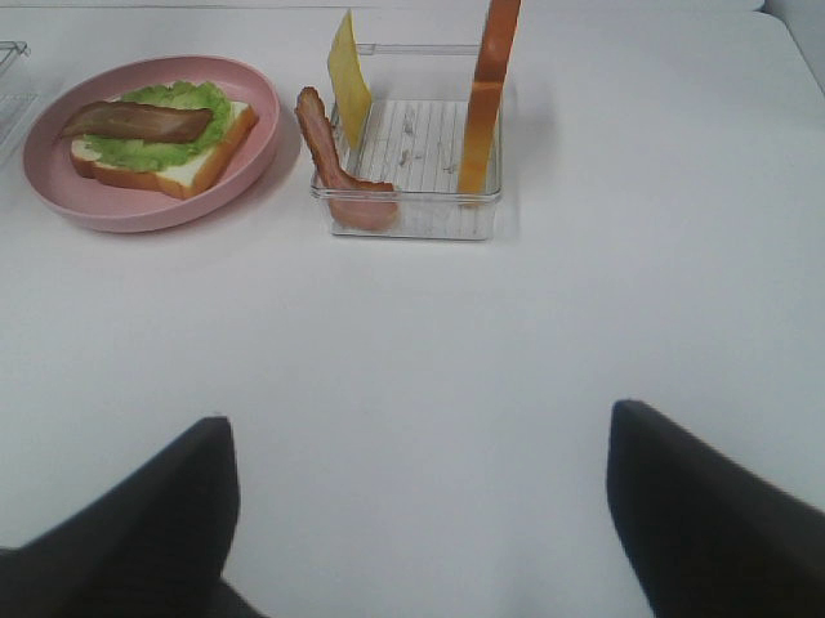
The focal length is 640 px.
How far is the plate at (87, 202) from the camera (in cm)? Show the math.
Actual size: about 19.8 cm
Edge pixels: (28, 180), (278, 108)
Apparent size = sqrt((278 - 28)^2 + (180 - 108)^2) = 260 px
Depth = focal length * actual size / apparent size = 640 * 19.8 / 260 = 48.7 cm
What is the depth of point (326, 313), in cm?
43.5
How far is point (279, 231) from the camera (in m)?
0.486
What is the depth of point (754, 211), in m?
0.480
